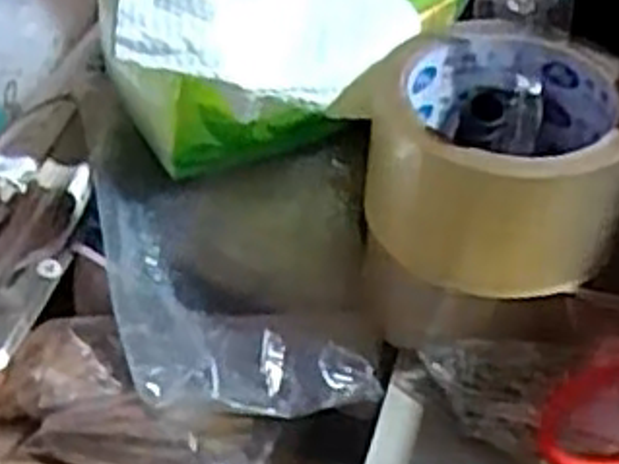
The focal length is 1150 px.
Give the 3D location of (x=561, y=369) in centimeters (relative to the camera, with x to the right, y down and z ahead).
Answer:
(9.4, 5.1, 43.3)

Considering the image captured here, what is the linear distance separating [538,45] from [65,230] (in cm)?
20.0

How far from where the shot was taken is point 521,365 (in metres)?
0.438

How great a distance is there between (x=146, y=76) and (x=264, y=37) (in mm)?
54

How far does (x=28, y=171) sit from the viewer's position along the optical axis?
1.482ft

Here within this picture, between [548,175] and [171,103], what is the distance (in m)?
0.148

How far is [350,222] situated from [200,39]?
11.0 cm

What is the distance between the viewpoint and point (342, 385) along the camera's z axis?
44.8cm

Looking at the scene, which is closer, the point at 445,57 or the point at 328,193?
the point at 445,57

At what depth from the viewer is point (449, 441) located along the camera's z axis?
436mm

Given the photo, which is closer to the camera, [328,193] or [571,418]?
[571,418]

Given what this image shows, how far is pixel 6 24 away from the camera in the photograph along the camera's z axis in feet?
1.828

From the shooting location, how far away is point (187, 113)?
442mm

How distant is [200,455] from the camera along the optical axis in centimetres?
48.5

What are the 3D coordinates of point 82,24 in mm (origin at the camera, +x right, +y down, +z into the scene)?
(-119, -109, 609)

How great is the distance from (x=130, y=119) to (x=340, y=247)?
0.102m

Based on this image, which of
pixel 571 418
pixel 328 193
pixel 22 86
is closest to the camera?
pixel 571 418

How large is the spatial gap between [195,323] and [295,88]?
0.105 metres

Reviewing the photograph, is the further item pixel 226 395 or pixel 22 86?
pixel 22 86

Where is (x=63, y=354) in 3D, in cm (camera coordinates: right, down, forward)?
(-10.7, 5.3, 49.2)

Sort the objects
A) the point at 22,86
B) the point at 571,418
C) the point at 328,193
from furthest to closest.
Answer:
the point at 22,86 > the point at 328,193 > the point at 571,418

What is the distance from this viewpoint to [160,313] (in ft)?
1.481

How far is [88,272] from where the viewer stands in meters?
0.509
